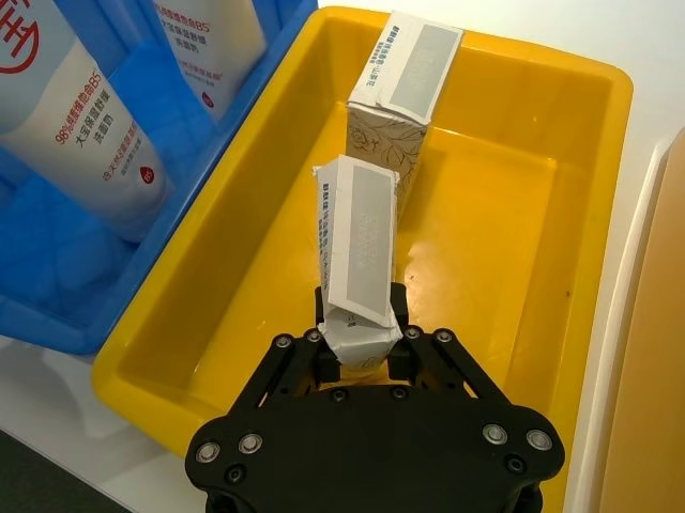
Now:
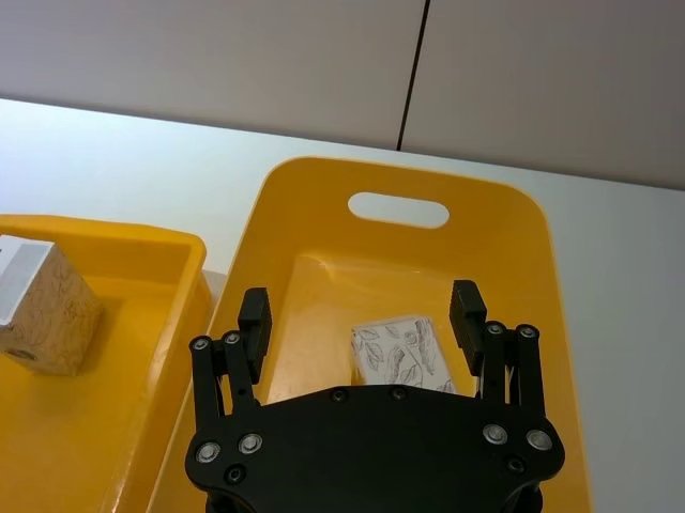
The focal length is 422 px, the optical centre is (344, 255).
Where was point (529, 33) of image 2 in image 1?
out of view
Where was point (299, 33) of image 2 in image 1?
out of view
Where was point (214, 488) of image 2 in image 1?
on the gripper
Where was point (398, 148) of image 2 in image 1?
out of view
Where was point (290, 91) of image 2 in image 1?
out of view
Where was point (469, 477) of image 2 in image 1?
on the gripper
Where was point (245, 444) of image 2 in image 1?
on the gripper
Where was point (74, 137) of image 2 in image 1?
out of view
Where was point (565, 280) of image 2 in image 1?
out of view
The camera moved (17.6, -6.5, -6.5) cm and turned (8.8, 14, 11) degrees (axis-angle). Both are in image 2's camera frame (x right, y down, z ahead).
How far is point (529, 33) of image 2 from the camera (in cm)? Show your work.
Same point in image 1: out of view, so can't triangulate
Depth by eye ≈ 33.0 cm
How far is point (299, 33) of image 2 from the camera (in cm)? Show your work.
Same point in image 1: out of view, so can't triangulate
Depth by eye ≈ 36.8 cm
